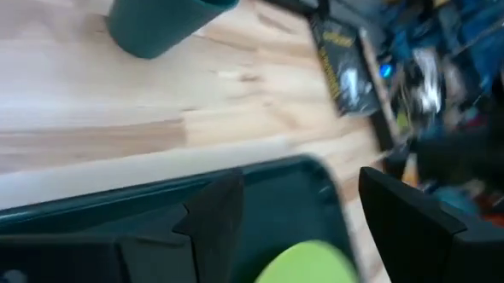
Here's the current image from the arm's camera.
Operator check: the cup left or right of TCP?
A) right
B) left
B
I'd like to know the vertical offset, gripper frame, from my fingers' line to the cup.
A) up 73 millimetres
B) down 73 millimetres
A
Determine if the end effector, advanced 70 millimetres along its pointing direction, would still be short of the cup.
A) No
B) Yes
B
